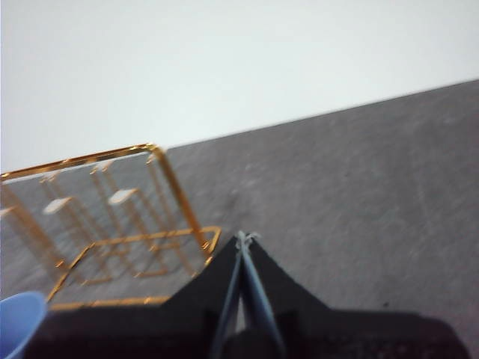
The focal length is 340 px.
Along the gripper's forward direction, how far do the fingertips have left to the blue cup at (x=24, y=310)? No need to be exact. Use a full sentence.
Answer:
Ignoring sideways offset, the blue cup at (x=24, y=310) is ahead of the fingertips along the approach axis by 5 in.
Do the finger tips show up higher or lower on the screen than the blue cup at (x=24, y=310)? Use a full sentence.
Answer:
In the image, the finger tips appear higher than the blue cup at (x=24, y=310).
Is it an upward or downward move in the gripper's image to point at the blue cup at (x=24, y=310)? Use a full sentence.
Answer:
Seen from the hand camera, aiming at the blue cup at (x=24, y=310) calls for a shift down.
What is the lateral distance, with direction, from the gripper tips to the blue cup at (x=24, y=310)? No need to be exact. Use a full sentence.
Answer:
The lateral offset of the blue cup at (x=24, y=310) from the gripper fingertips is 8 in left.
